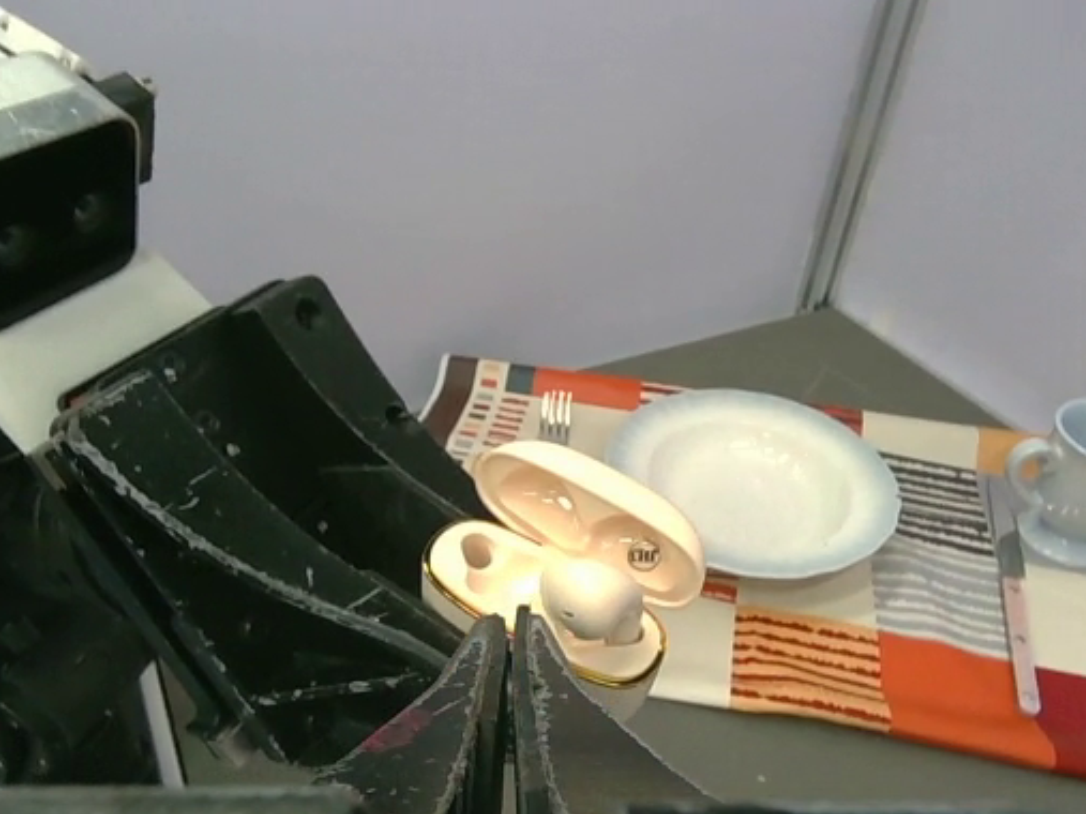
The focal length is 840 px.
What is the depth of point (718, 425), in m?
0.662
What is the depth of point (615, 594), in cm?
15.3
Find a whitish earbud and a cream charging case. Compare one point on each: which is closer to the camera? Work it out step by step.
Whitish earbud: at (592, 598), depth ≈ 15.3 cm
Cream charging case: at (560, 500), depth ≈ 17.5 cm
Comparison: 15.3 < 17.5
Closer: whitish earbud
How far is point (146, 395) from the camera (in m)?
0.167
